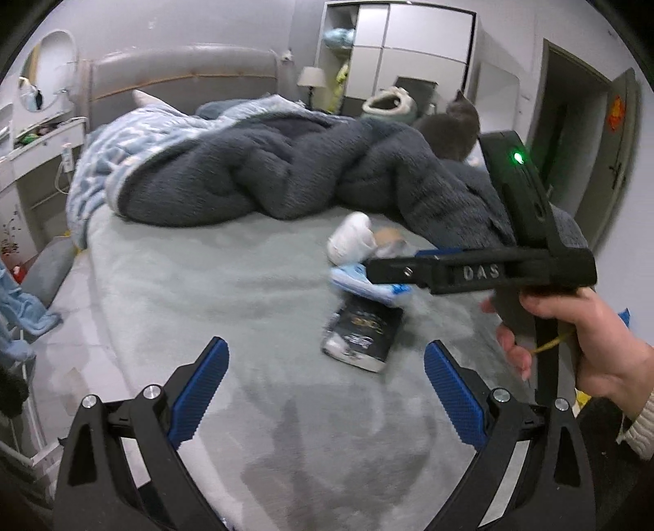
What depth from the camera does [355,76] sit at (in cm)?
187.4

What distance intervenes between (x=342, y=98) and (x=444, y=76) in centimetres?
106.5

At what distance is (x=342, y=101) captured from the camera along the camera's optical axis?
2.111 m

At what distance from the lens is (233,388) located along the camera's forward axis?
0.558 ft

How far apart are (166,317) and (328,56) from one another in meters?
2.913

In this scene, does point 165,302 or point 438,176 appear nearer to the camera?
point 165,302

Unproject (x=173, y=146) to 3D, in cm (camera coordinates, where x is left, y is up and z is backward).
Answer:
(24.9, 20.4, -32.2)

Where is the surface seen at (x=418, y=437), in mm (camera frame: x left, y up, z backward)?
(-71, -126, -148)

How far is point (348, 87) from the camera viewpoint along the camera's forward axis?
1.978m

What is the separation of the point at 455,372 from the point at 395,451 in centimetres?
10.5

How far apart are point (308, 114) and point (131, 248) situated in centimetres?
44.5

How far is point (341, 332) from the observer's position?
0.202 metres

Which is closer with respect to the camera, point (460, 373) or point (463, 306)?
point (460, 373)

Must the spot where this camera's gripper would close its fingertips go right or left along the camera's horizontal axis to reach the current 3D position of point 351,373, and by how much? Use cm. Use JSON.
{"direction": "right", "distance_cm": 2.2}

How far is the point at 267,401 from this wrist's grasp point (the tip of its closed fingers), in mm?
83

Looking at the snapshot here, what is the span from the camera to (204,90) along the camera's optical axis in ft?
3.927

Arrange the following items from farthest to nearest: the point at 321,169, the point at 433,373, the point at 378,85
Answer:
the point at 378,85 > the point at 321,169 > the point at 433,373

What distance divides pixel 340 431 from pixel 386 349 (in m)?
0.074

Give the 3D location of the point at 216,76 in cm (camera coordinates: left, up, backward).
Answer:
(73.1, 131.8, -121.0)

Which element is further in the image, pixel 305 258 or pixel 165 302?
pixel 305 258

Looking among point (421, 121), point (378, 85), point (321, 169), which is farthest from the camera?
point (378, 85)

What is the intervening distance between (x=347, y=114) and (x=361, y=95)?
10.32 inches

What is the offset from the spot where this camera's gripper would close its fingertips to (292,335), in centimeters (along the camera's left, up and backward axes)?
(2.7, -2.2, -8.4)

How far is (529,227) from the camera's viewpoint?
11.1 centimetres

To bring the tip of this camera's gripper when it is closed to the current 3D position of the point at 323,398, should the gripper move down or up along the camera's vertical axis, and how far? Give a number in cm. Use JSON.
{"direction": "down", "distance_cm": 6.2}

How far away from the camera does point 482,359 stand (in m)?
0.209

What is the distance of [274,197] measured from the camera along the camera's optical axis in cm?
36.0
